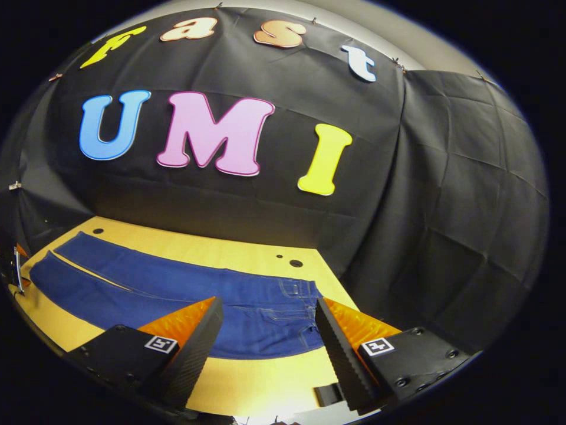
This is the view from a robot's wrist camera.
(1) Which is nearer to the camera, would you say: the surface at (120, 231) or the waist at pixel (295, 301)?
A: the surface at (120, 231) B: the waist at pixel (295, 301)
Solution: B
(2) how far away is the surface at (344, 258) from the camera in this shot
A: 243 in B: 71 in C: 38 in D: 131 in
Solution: C
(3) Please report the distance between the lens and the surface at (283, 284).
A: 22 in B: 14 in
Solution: A
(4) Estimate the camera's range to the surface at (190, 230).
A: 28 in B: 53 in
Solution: A
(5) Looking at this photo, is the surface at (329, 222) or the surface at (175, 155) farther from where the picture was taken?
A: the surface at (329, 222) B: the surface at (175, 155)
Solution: A
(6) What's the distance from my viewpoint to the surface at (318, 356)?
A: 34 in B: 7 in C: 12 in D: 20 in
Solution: C
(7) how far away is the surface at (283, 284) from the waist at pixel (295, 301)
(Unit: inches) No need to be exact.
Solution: 3 in
